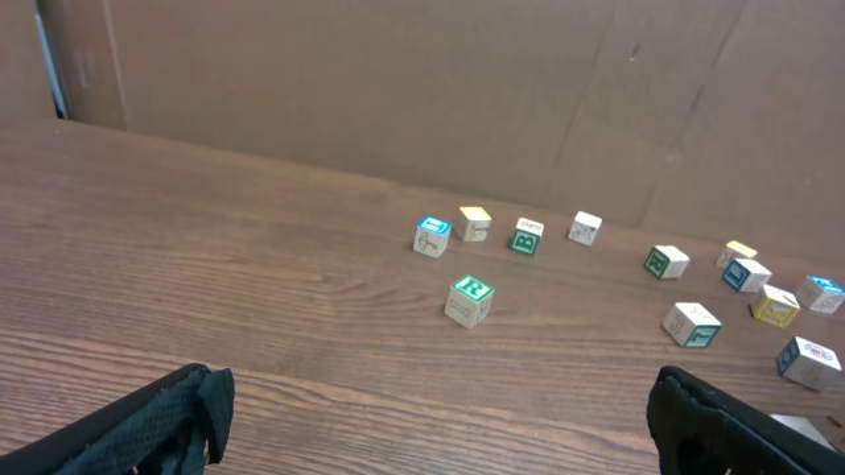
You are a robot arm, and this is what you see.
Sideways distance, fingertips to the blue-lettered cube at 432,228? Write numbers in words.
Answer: right: one centimetre
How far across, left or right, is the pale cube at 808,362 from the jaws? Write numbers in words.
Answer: right: thirty-four centimetres
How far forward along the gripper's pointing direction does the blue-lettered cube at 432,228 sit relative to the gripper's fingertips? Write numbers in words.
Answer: thirty-four centimetres
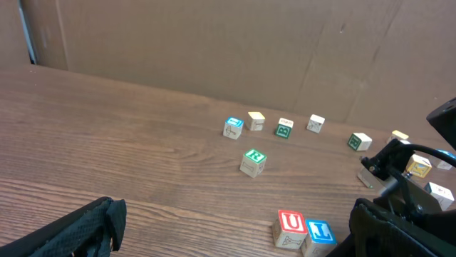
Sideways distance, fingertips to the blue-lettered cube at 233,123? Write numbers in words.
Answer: right: one centimetre
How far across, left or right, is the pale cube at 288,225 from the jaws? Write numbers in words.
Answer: right: seven centimetres
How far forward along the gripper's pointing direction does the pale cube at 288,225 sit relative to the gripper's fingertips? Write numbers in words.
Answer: twelve centimetres
